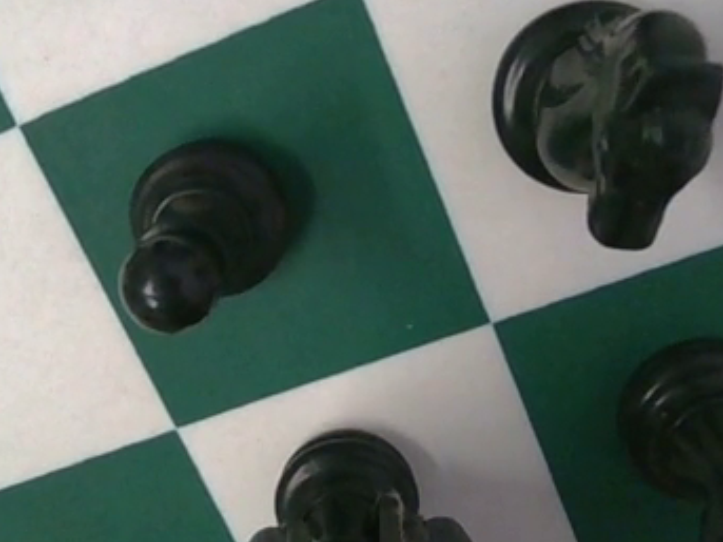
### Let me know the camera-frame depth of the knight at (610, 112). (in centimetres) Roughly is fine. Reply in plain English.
From where the picture was taken, the knight at (610, 112) is about 6 centimetres away.

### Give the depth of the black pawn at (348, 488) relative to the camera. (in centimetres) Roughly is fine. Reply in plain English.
From the viewpoint of this photo, the black pawn at (348, 488) is 10 centimetres away.

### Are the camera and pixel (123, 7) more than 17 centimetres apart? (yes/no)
No

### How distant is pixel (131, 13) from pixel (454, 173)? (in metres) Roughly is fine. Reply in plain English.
Taking depth into account, pixel (454, 173) and pixel (131, 13) are 0.04 metres apart.

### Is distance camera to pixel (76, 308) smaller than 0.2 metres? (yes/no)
Yes

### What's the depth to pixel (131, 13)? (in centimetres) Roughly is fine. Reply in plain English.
The depth of pixel (131, 13) is 9 centimetres.

